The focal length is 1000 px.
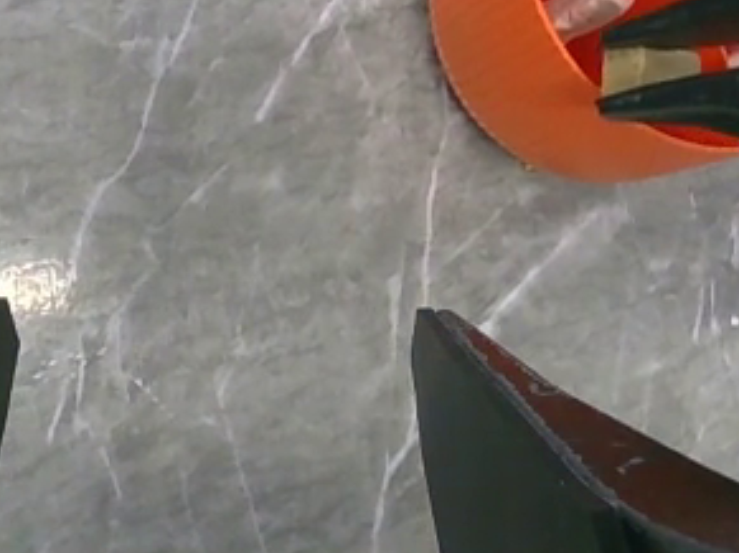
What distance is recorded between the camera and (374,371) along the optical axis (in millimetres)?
406

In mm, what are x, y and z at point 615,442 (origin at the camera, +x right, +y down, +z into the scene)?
(23, 15, 97)

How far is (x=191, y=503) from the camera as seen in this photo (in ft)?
1.24

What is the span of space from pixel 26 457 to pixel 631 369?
252 mm

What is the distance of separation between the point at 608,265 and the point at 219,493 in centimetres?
19.3

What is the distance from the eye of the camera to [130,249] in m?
0.38

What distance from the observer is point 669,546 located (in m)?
0.07

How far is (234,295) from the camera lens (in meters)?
0.39

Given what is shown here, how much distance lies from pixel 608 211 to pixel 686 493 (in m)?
0.38

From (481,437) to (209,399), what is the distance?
28.2cm

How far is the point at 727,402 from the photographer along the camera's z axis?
0.46 meters

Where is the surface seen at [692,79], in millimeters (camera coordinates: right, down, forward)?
(88, -54, 281)

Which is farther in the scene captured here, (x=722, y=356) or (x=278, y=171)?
(x=722, y=356)

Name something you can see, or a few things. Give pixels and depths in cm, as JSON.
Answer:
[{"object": "orange plastic organiser", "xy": [509, 13], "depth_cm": 35.1}]

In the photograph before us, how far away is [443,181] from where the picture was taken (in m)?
0.42

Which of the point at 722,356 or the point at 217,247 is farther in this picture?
the point at 722,356

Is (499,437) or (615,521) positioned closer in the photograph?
(615,521)

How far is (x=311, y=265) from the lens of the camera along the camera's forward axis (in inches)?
15.83
